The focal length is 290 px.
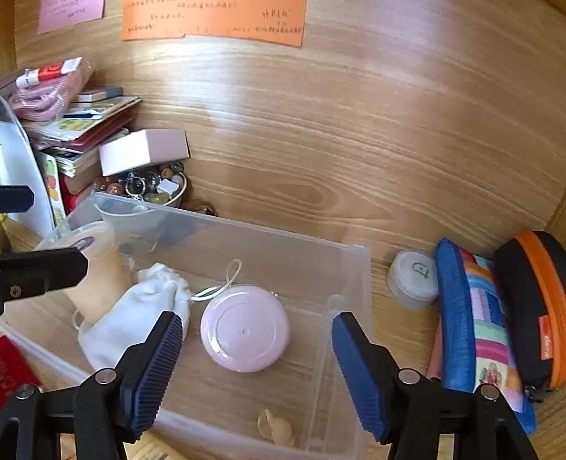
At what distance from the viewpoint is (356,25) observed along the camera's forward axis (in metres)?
0.205

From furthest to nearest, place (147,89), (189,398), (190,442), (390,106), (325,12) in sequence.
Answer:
(147,89)
(390,106)
(325,12)
(189,398)
(190,442)

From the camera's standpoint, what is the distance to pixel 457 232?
286 mm

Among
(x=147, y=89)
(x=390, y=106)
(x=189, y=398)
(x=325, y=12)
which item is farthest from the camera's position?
(x=147, y=89)

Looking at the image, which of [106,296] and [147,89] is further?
[147,89]

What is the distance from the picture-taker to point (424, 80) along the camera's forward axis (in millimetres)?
217

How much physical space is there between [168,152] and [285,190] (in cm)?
13.0

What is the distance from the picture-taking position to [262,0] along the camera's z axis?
0.679 feet

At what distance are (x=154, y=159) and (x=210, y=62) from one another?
0.114 metres

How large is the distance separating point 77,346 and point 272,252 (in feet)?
0.617

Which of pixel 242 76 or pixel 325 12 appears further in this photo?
pixel 242 76

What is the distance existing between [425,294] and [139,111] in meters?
0.378

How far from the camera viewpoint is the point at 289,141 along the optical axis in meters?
0.286

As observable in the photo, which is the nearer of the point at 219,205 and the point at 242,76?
the point at 242,76

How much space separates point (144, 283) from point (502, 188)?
0.344m

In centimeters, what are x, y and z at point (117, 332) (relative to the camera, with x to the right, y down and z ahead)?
(-11.1, 6.9, 16.8)

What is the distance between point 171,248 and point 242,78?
17.9 cm

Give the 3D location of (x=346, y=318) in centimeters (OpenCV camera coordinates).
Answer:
(2.4, 3.3, 10.5)

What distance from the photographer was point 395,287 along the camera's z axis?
0.954 feet

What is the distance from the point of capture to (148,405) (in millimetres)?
65

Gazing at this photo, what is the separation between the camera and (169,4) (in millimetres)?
219

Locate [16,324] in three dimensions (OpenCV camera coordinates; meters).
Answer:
(-0.252, 0.087, 0.183)

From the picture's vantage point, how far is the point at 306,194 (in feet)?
1.031
